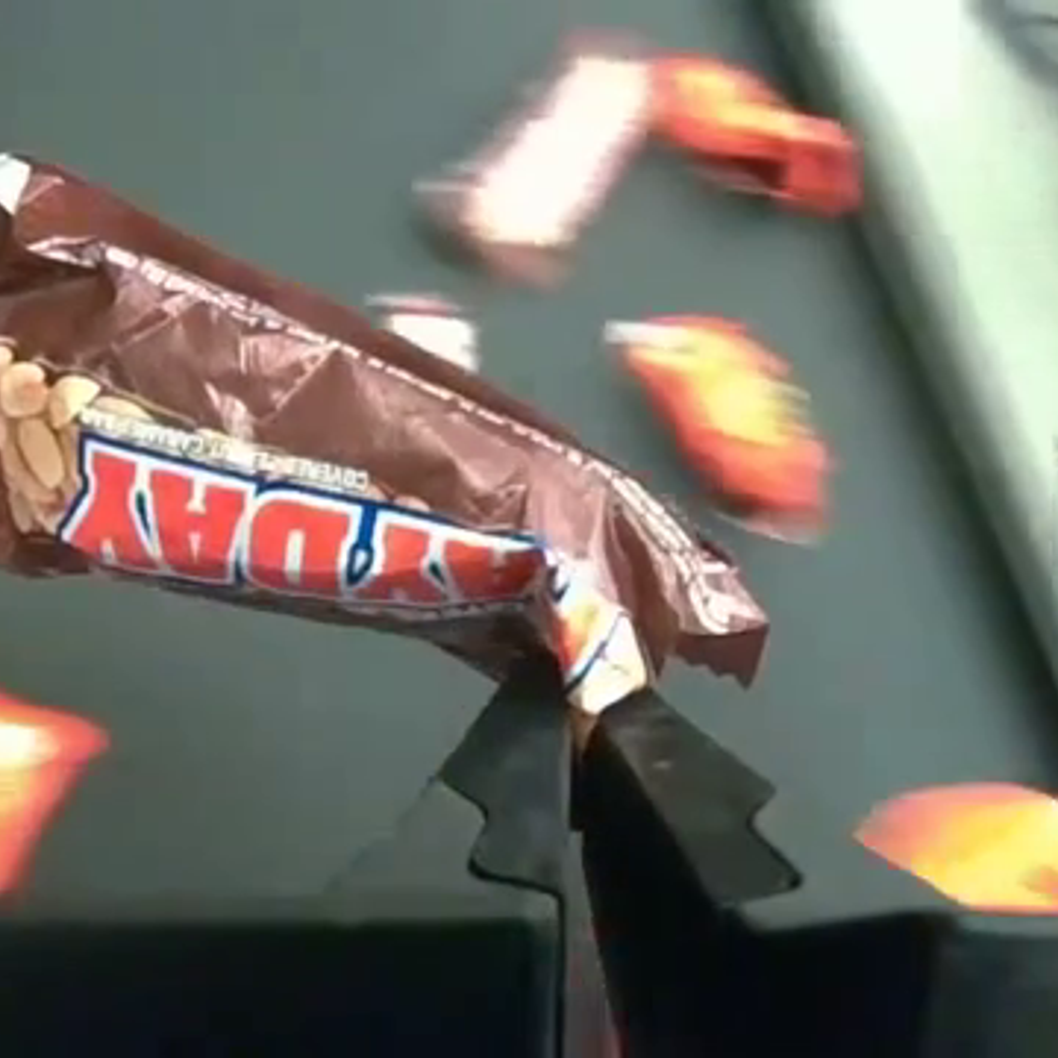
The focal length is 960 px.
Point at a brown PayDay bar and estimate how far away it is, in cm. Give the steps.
Location: (157, 424)
Edges: (245, 605), (379, 327)
Size in the image = sqrt((379 - 245)^2 + (605 - 327)^2) = 309 px
Actual size: about 3.4 cm
Depth = focal length * actual size / size in the image = 960 * 3.4 / 309 = 10.6 cm
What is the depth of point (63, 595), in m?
0.225
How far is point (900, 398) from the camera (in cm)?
36.3
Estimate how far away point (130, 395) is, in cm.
10.0
